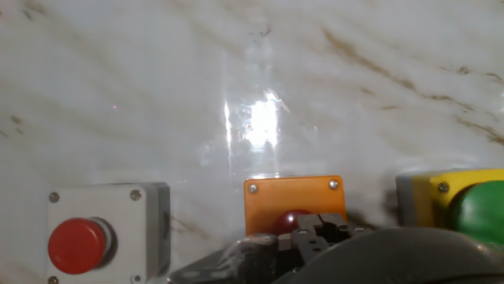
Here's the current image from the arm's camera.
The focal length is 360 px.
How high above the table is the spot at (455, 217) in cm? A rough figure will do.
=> ~8 cm
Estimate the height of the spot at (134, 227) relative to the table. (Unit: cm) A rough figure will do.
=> ~7 cm
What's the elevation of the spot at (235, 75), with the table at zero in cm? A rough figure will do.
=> ~0 cm
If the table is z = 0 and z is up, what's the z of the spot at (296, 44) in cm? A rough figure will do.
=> ~0 cm
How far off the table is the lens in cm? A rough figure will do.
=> ~32 cm
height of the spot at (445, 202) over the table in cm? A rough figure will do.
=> ~7 cm
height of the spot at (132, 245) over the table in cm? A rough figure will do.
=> ~7 cm
